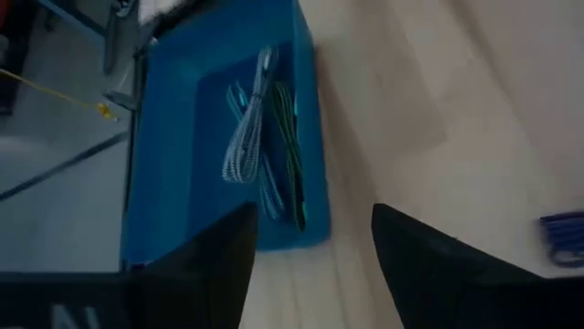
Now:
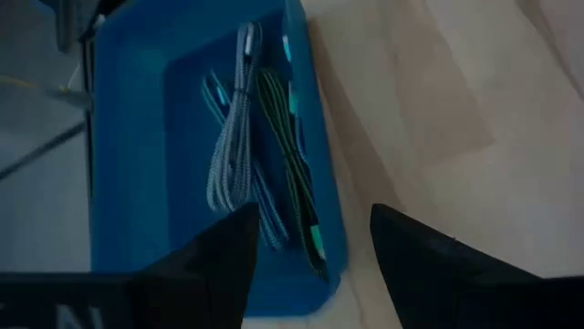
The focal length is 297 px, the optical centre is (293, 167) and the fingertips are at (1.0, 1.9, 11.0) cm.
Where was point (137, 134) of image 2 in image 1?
[172, 129]
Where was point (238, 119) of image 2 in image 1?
[253, 115]
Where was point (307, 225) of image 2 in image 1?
[299, 201]
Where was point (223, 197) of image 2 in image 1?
[235, 171]
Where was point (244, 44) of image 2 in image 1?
[263, 61]
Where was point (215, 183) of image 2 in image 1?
[230, 160]
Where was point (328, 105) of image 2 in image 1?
[326, 112]
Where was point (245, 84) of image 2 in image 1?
[261, 90]
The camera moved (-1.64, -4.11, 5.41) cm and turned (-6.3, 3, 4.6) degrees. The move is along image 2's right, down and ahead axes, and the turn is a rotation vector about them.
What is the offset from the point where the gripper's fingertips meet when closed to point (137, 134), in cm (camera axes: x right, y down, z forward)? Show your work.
In image 1: (172, 129)
Lens distortion: small
Corrected for the turn = (172, 129) rotated by (6.3, -3, -4.6) degrees = (147, 105)
Disparity in y = 105 - 134 = -29 px
Pixels from centre = 105 - 167 = -62 px
Depth = (focal length * move down - pixels from centre * move ahead) / disparity = (297 * (-4.11) - (-62) * 5.41) / (-29) = (-1220.67 - (-335.42)) / (-29) = -885.25 / (-29) = 30.5 cm
Right of the camera: about -16.3 cm
Down from the camera: about -3.4 cm
From the fingertips = (right, down, depth) - fingertips = (-16.3, -3.4, 30.5) - (1.0, 1.9, 11.0) = (-17.3, -5.3, 19.5) cm
Is that point where the fingertips would close? no
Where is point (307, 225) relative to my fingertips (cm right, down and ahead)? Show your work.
In image 1: (299, 201)
Lens distortion: small
Corrected for the turn = (299, 201) rotated by (6.3, -3, -4.6) degrees = (285, 168)
Disparity in y = 168 - 225 = -57 px
Pixels from centre = 168 - 167 = 1 px
Depth = (focal length * move down - pixels from centre * move ahead) / disparity = (297 * (-4.11) - 1 * 5.41) / (-57) = (-1220.67 - 5.41) / (-57) = -1226.08 / (-57) = 21.5 cm
Right of the camera = (x - centre x) * depth / focal length = (307 - 293) * 21.5 / 297 = 1.0 cm
Down from the camera = (y - centre y) * depth / focal length = (225 - 167) * 21.5 / 297 = 4.2 cm
From the fingertips = (right, down, depth) - fingertips = (1.0, 4.2, 21.5) - (1.0, 1.9, 11.0) = (0.0, 2.3, 10.5) cm
Is that point where the fingertips would close? no
